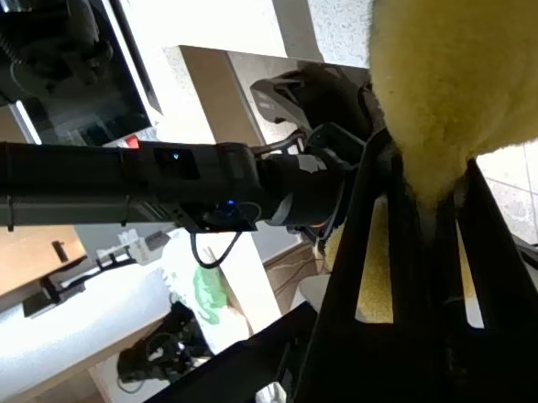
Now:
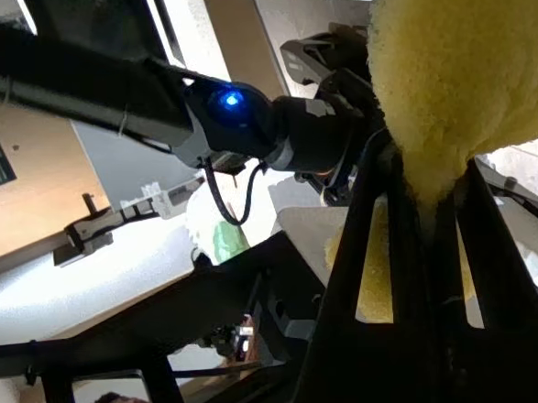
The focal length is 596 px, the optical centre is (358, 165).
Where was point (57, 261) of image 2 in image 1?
[27, 312]
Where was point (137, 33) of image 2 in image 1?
[114, 85]
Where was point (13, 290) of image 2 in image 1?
out of view
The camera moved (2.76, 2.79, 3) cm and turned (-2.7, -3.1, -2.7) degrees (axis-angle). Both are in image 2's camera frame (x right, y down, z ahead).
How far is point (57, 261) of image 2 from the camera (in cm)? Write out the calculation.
Match in image 1: (27, 312)
Lens distortion: small
Corrected for the turn = (27, 312) rotated by (2.7, 3.1, 2.7) degrees = (65, 265)
Disparity in x = 65 - 57 = 8 px, too small to triangulate
Depth by eye: about 327.9 cm
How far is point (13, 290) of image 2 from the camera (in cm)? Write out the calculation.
Match in image 1: out of view, so can't triangulate
Depth by eye: about 311.6 cm
